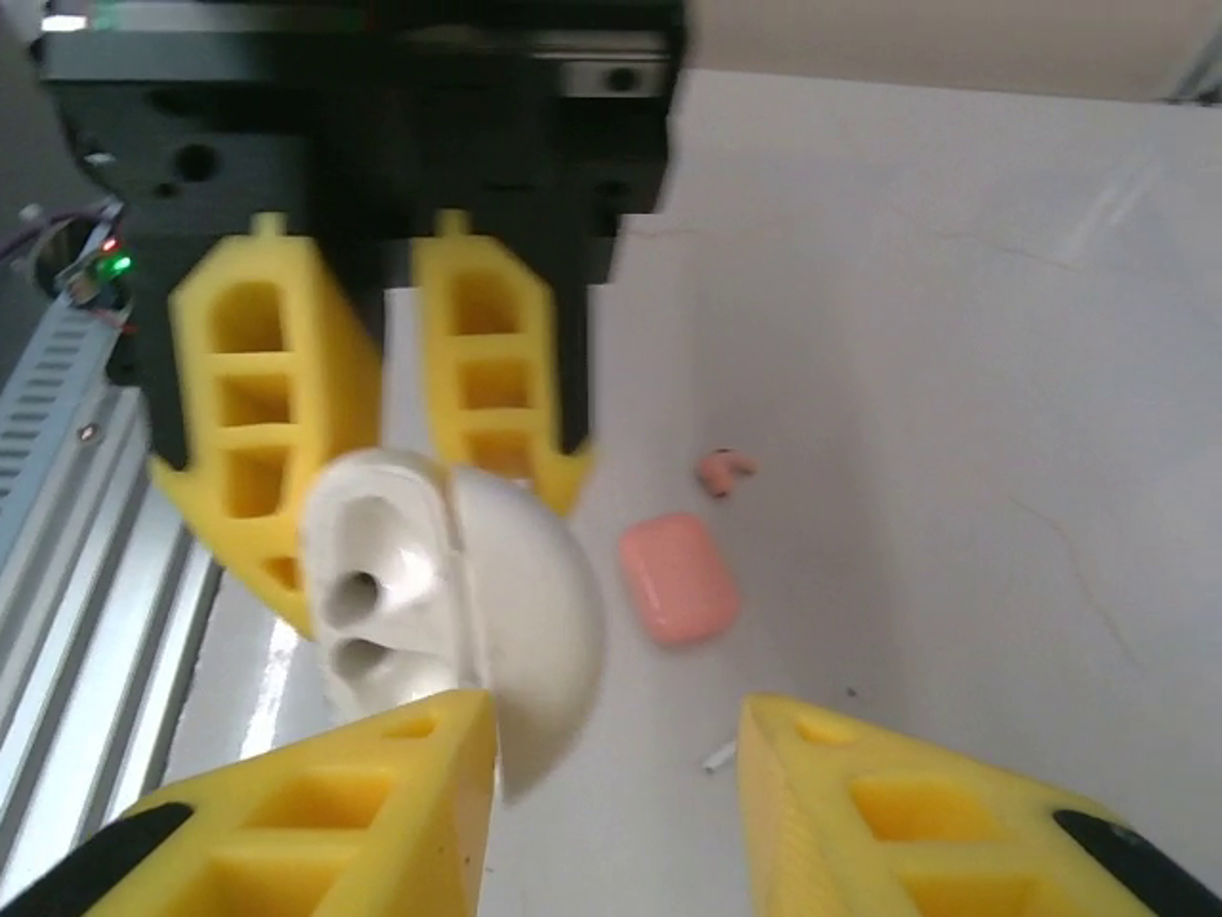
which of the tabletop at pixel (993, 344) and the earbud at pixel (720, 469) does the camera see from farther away The tabletop
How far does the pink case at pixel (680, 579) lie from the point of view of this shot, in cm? About 33.2 centimeters
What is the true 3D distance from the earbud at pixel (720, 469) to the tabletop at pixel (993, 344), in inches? About 8.1 inches
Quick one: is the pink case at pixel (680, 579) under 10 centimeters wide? Yes
